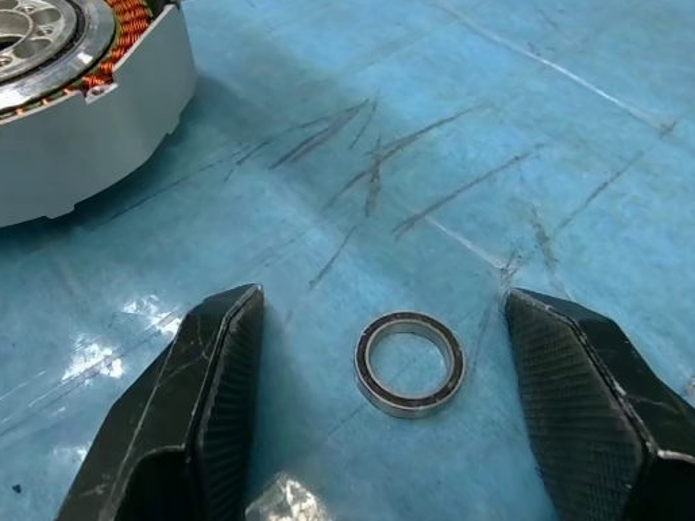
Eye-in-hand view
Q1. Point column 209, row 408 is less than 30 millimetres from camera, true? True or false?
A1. false

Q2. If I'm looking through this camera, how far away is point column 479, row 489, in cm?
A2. Roughly 8.7 centimetres from the viewpoint.

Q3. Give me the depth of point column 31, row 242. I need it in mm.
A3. Roughly 118 millimetres from the viewpoint.

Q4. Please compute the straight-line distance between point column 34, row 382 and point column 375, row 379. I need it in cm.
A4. About 6.4 centimetres.

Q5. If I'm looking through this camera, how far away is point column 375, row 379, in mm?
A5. Roughly 96 millimetres.

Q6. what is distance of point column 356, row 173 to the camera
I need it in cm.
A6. About 13.3 centimetres.

